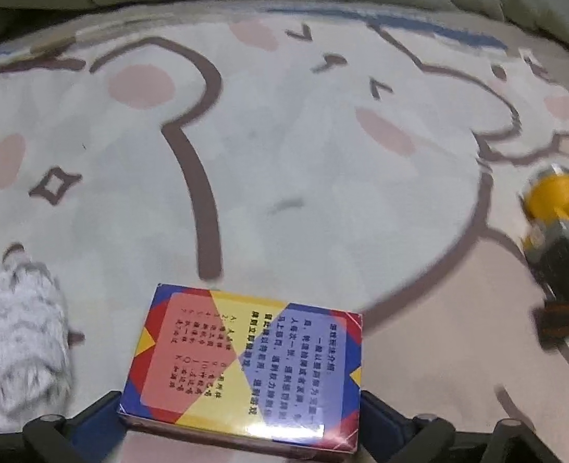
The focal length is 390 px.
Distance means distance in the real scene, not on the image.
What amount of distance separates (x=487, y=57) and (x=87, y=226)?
0.467 m

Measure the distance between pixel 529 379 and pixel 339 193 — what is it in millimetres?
146

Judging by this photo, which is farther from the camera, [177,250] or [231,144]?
[231,144]

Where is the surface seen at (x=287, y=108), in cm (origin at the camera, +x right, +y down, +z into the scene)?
(0.3, -8.3, 25.4)

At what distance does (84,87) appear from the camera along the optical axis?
24.6cm

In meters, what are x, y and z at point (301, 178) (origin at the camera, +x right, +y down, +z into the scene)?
(0.010, -0.030, 0.222)

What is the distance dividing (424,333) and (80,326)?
162 mm

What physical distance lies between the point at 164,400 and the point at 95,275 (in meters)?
0.084

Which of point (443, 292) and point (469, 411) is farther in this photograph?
point (443, 292)

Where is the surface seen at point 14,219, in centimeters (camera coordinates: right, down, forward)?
(-15.5, -1.4, 18.8)

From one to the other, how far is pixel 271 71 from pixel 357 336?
0.209m

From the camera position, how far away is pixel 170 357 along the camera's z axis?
0.418ft

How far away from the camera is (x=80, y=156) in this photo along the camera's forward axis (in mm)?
216

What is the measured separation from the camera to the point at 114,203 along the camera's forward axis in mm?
199

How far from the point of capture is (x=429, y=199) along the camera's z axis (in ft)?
0.760

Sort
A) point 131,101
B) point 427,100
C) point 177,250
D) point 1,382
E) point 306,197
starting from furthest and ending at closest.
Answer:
1. point 427,100
2. point 131,101
3. point 306,197
4. point 177,250
5. point 1,382

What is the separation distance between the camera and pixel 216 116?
0.241 metres

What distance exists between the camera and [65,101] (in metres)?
0.239

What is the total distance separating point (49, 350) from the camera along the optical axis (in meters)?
0.123

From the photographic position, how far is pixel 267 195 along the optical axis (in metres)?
0.211

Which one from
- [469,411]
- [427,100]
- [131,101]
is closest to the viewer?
[469,411]

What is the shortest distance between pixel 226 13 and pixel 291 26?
0.055m

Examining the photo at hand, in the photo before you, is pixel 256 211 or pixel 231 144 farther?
pixel 231 144
